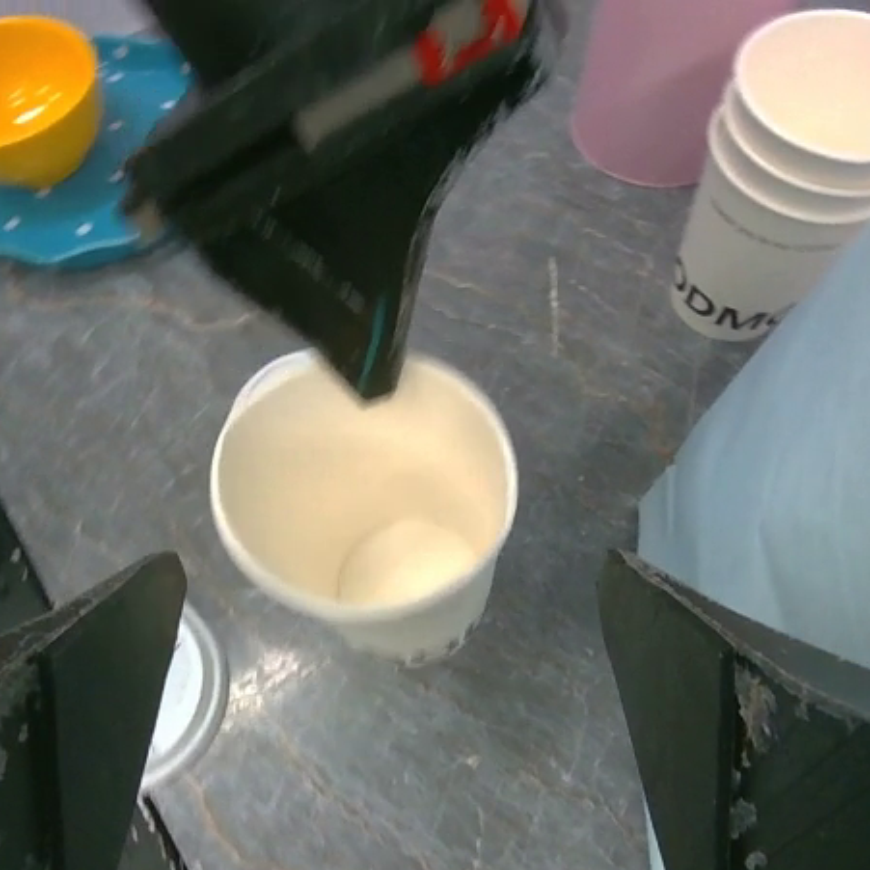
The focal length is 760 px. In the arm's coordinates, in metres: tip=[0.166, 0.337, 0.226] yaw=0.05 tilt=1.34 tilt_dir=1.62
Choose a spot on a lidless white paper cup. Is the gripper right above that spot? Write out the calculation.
Lidless white paper cup: pixel (365, 506)
Going straight down, the gripper lands at: (409, 729)
Gap right in the picture ~ -0.015 m
Gap up in the picture ~ 0.071 m
Picture right, in the arm's axes = (cos(yaw), sin(yaw)) = (cos(0.05), sin(0.05)) = (0.999, 0.050)
Picture up, in the arm's axes = (-sin(yaw), cos(yaw)) = (-0.050, 0.999)
Move = gap right * picture right + gap up * picture up = -0.015 * (0.999, 0.050) + 0.071 * (-0.050, 0.999) = (-0.019, 0.070) m
Target = tip + move = (0.166, 0.337) + (-0.019, 0.070) = (0.147, 0.407) m
Length of the move = sqrt((-0.019)**2 + 0.070**2) = 0.073 m
Lined up (within 0.02 m)? 0.073 >= 0.02, so no
